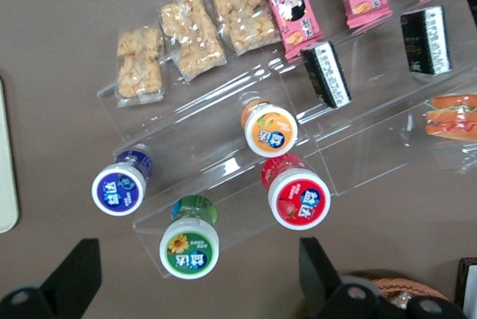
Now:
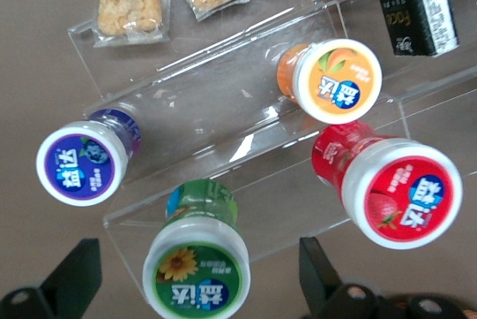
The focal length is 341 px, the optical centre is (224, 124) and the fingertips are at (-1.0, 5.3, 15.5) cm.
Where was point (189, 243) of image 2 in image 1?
[183, 232]
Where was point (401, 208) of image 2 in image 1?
[297, 207]
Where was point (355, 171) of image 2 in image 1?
[272, 188]
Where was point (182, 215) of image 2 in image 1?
[180, 217]
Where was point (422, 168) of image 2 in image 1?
[306, 185]
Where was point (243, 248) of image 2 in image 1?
[214, 234]
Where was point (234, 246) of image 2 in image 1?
[208, 232]
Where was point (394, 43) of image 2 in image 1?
[317, 96]
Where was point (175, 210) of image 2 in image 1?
[176, 215]
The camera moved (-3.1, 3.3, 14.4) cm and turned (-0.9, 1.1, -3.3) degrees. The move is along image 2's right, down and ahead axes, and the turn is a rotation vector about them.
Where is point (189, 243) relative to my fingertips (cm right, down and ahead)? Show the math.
Same point in image 1: (183, 232)
Lens distortion: small
Without the rotation = (183, 232) rotated by (0.9, -1.1, 3.3) degrees = (171, 224)
Disparity in y = 224 - 243 = -19 px
Pixels from centre = 224 - 124 = 100 px
Depth = (focal length · move down - pixels from centre · move ahead) / disparity = (341 · 3.3 - 100 · 14.4) / (-19) = (1125.3 - 1440) / (-19) = -314.7 / (-19) = 16.6 cm
Right of the camera = (x - centre x) · depth / focal length = (189 - 224) · 16.6 / 341 = -1.7 cm
Down from the camera = (y - centre y) · depth / focal length = (243 - 124) · 16.6 / 341 = 5.8 cm
From the fingertips = (right, down, depth) - fingertips = (-1.7, 5.8, 16.6) - (-1.0, 5.3, 15.5) = (-0.7, 0.5, 1.1) cm
Between the fingers? maybe
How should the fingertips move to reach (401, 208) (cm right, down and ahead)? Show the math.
Same point in image 1: (297, 207)
Lens distortion: small
Without the rotation = (297, 207) rotated by (0.9, -1.1, 3.3) degrees = (285, 205)
Disparity in x = 285 - 401 = -116 px
Pixels from centre = 285 - 224 = 61 px
Depth = (focal length · move right - pixels from centre · move ahead) / disparity = (341 · (-3.1) - 61 · 14.4) / (-116) = (-1057.1 - 878.4) / (-116) = -1935.5 / (-116) = 16.7 cm
Right of the camera = (x - centre x) · depth / focal length = (401 - 224) · 16.7 / 341 = 8.7 cm
Down from the camera = (y - centre y) · depth / focal length = (208 - 124) · 16.7 / 341 = 4.1 cm
From the fingertips = (right, down, depth) - fingertips = (8.7, 4.1, 16.7) - (-1.0, 5.3, 15.5) = (9.7, -1.2, 1.2) cm
Between the fingers? no
